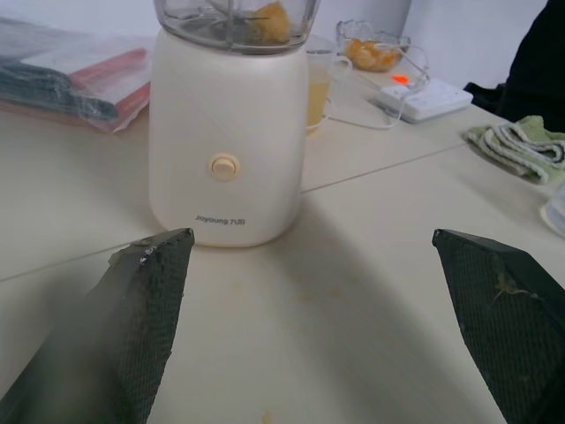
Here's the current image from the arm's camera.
<question>Let me know the depth of the spot at column 282, row 137.</question>
<answer>10.4in from the camera.</answer>
<question>What's the depth to the spot at column 127, row 250?</question>
<answer>Looks like 3.0in.</answer>
<question>What is the distance between the camera and the spot at column 271, row 247?</question>
<answer>About 11.8in from the camera.</answer>
<question>which is deeper the spot at column 246, row 52 or the spot at column 458, row 264</question>
<answer>I think the spot at column 246, row 52.</answer>
<question>I need to know which is nearer the camera, the spot at column 320, row 353 or the spot at column 164, row 251.</question>
<answer>The spot at column 164, row 251 is closer.</answer>
<question>What's the spatial distance between the spot at column 458, row 264 and the spot at column 282, row 137?</question>
<answer>They're about 7.7in apart.</answer>
<question>How far are the spot at column 246, row 52 and the spot at column 320, row 353 from each other?</question>
<answer>Approximately 8.0in.</answer>
